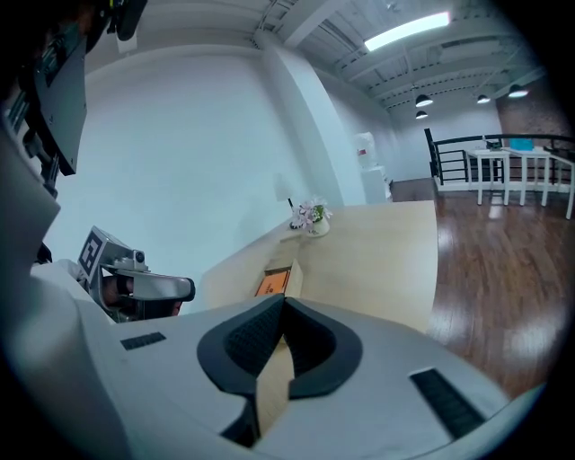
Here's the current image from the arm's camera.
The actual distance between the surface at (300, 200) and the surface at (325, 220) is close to 25 in.
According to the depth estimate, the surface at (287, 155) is 45 in from the camera.
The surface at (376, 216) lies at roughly 23 in from the camera.
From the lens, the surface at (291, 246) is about 21 in away.
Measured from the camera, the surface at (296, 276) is 15 in away.
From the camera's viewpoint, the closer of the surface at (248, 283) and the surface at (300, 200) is the surface at (248, 283).
